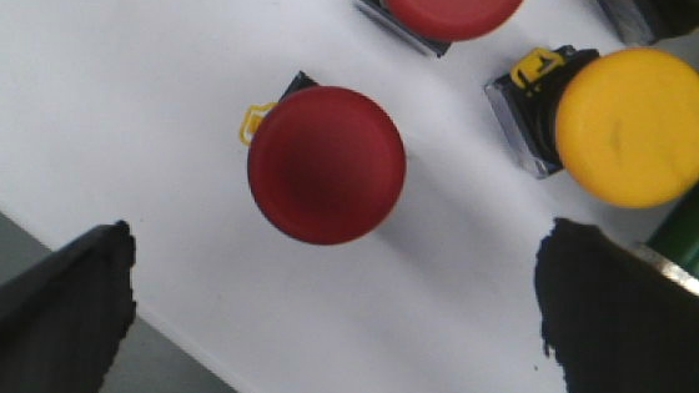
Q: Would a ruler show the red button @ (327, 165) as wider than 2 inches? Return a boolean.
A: False
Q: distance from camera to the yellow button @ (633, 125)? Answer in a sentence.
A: I'd estimate 5.8 inches.
